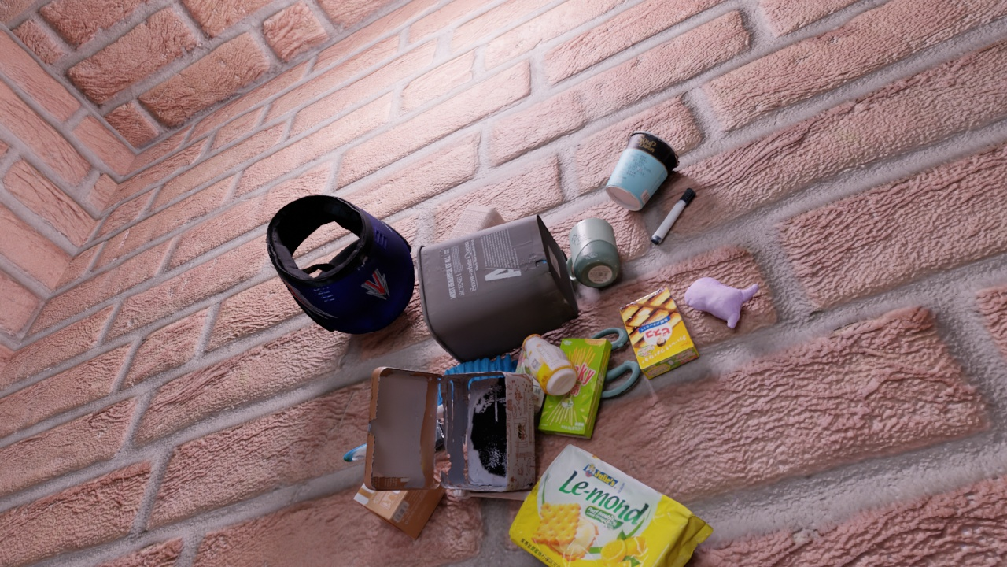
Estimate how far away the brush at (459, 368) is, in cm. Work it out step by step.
Opposite edges: (343, 459), (516, 361)
Actual size across the view ~ 32.9 cm
Apparent size = sqrt((516 - 343)**2 + (459 - 361)**2) = 199 px
Focal length ~ 720 px
Distance from the camera = focal length * actual size / apparent size = 720 * 32.9 / 199 = 119.0 cm
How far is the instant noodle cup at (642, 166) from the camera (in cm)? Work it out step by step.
Opposite edges: (662, 139), (613, 200)
Actual size across the view ~ 14.8 cm
Apparent size = sqrt((662 - 613)**2 + (200 - 139)**2) = 78 px
Distance from the camera = focal length * actual size / apparent size = 720 * 14.8 / 78 = 136.6 cm
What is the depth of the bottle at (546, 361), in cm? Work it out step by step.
Opposite edges: (527, 336), (568, 392)
Actual size across the view ~ 10.8 cm
Apparent size = sqrt((568 - 527)**2 + (392 - 336)**2) = 69 px
Distance from the camera = focal length * actual size / apparent size = 720 * 10.8 / 69 = 112.7 cm
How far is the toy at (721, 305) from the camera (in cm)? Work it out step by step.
Opposite edges: (688, 287), (740, 316)
Actual size across the view ~ 9.2 cm
Apparent size = sqrt((740 - 688)**2 + (316 - 287)**2) = 60 px
Distance from the camera = focal length * actual size / apparent size = 720 * 9.2 / 60 = 110.4 cm
